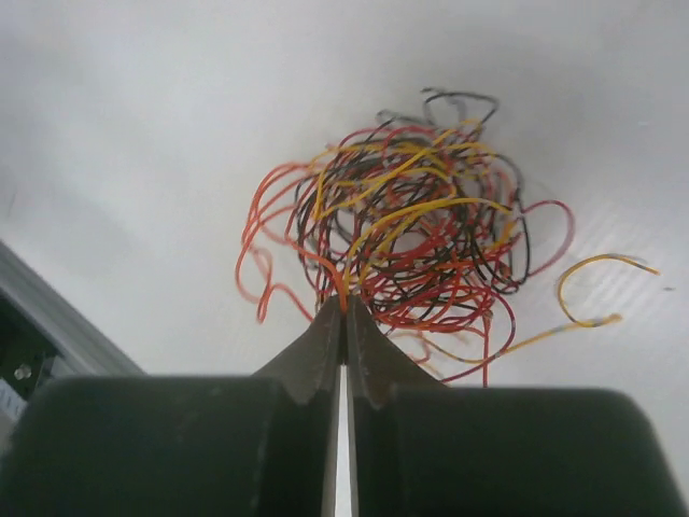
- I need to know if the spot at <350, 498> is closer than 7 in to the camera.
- Nope
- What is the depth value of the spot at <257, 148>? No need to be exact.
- Approximately 10 in
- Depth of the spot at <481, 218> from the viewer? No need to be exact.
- Approximately 8 in
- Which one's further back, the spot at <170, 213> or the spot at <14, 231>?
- The spot at <14, 231>
